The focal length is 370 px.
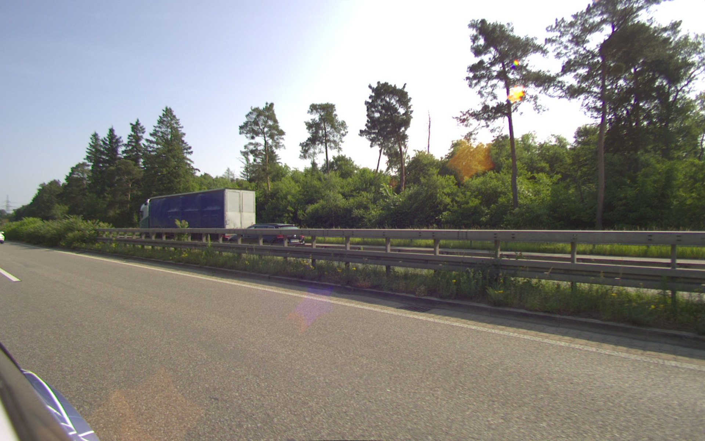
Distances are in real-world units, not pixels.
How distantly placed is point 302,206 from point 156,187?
143 feet

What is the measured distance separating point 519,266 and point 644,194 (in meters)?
26.1

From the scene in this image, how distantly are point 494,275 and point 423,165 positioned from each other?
4314cm

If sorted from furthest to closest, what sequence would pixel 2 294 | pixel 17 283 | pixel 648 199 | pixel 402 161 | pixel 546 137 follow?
pixel 546 137, pixel 402 161, pixel 648 199, pixel 17 283, pixel 2 294

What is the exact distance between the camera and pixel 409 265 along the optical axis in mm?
8102

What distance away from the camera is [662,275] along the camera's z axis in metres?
5.31

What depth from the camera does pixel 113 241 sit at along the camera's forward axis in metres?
21.6

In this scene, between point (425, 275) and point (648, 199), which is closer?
point (425, 275)

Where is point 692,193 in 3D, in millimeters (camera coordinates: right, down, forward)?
(26580, -1906, 28159)

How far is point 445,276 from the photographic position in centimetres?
806

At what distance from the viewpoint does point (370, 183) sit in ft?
173

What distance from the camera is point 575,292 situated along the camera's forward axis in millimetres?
6314

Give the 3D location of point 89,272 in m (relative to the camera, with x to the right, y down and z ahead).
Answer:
(-8.59, 1.73, 12.24)

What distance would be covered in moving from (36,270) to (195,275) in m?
6.46

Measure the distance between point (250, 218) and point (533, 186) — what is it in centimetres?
3236

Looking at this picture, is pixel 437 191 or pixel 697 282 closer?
pixel 697 282

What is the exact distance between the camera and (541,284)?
20.8ft

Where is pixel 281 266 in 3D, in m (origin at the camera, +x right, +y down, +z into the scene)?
(-1.87, 1.31, 10.37)

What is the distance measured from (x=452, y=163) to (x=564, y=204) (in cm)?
1711

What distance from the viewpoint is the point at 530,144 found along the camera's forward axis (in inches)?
2063

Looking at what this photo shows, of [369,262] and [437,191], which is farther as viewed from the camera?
[437,191]

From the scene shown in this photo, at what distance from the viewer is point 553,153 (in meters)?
52.0

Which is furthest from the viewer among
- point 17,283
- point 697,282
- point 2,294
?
point 17,283
